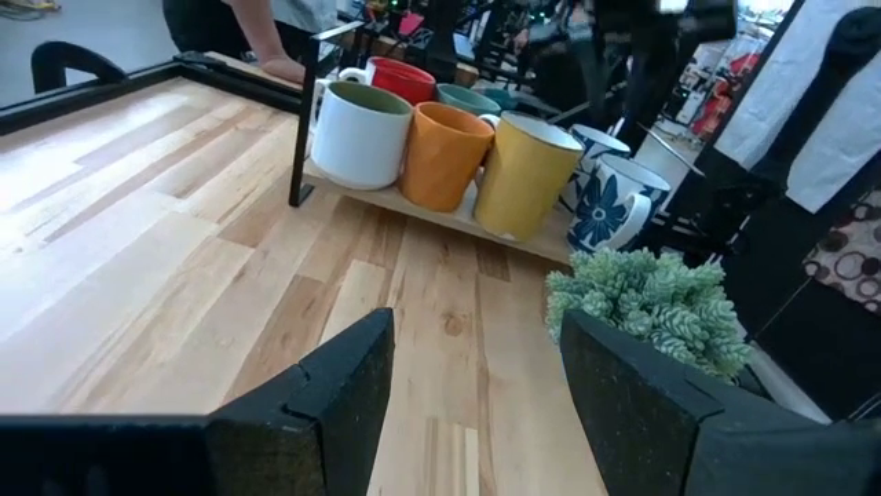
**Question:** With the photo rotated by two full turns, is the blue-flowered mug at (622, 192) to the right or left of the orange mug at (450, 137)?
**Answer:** right

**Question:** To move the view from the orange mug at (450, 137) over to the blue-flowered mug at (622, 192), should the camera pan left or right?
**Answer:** right

